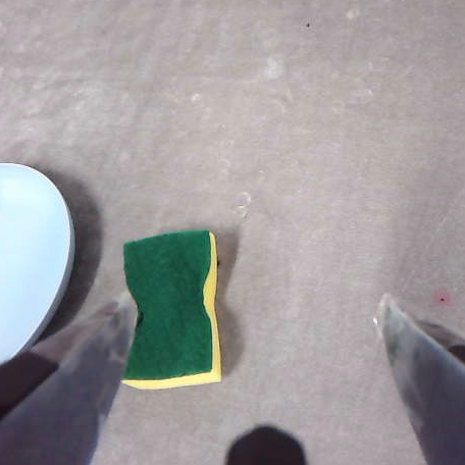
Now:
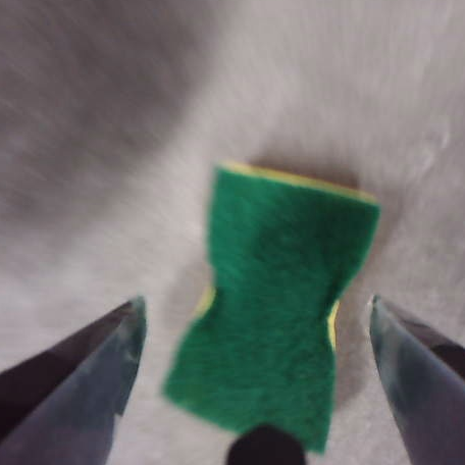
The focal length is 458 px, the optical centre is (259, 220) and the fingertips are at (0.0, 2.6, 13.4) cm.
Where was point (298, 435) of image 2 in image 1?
[194, 363]
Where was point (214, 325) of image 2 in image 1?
[140, 324]
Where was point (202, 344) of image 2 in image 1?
[136, 336]
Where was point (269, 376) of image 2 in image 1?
[171, 335]
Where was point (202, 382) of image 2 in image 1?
[137, 356]
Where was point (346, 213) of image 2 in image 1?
[192, 240]
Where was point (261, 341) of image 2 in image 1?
[164, 319]
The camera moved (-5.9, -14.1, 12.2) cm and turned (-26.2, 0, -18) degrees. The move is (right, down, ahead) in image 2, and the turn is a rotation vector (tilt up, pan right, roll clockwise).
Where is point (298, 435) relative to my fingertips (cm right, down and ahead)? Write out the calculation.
Same point in image 1: (194, 363)
Lens distortion: small
With the camera's turn undone = (194, 363) rotated by (26.2, 0, 18) degrees = (188, 126)
Disparity in y = 126 − 435 = -309 px
Pixels from centre = 126 − 220 = -94 px
Depth = (focal length × move down − pixels from centre × move ahead) / disparity = (458 × (-14.1) − (-94) × 12.2) / (-309) = (-6457.8 − (-1146.8)) / (-309) = -5311 / (-309) = 17.2 cm
Right of the camera = (x − centre x) × depth / focal length = (298 − 259) × 17.2 / 458 = 1.5 cm
Down from the camera = (y − centre y) × depth / focal length = (435 − 220) × 17.2 / 458 = 8.1 cm
From the fingertips = (right, down, depth) − fingertips = (1.5, 8.1, 17.2) − (0.0, 2.6, 13.4) = (1.5, 5.5, 3.8) cm
Would the fingertips close on that exact spot? no
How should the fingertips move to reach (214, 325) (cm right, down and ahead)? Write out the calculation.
Same point in image 1: (140, 324)
Lens distortion: small
With the camera's turn undone = (140, 324) rotated by (26.2, 0, 18) degrees = (144, 71)
Disparity in y = 71 − 325 = -254 px
Pixels from centre = 71 − 220 = -149 px
Depth = (focal length × move down − pixels from centre × move ahead) / disparity = (458 × (-14.1) − (-149) × 12.2) / (-254) = (-6457.8 − (-1817.8)) / (-254) = -4640 / (-254) = 18.3 cm
Right of the camera = (x − centre x) × depth / focal length = (214 − 259) × 18.3 / 458 = -1.8 cm
Down from the camera = (y − centre y) × depth / focal length = (325 − 220) × 18.3 / 458 = 4.2 cm
From the fingertips = (right, down, depth) − fingertips = (-1.8, 4.2, 18.3) − (0.0, 2.6, 13.4) = (-1.8, 1.6, 4.9) cm
Would the fingertips close on that exact spot? no
